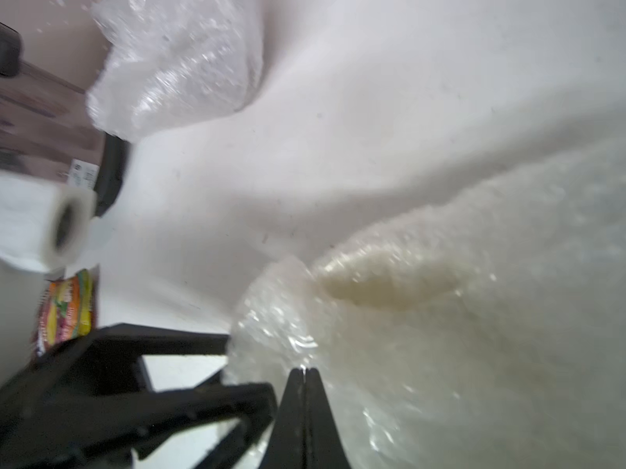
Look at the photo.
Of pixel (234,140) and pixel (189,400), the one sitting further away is pixel (234,140).
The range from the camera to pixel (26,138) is 28 cm.
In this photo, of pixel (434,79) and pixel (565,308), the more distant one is pixel (434,79).
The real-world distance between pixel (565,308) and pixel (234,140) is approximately 26 cm.
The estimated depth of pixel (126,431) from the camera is 8 cm.
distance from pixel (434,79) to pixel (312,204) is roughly 11 cm
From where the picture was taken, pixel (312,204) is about 20 cm away.
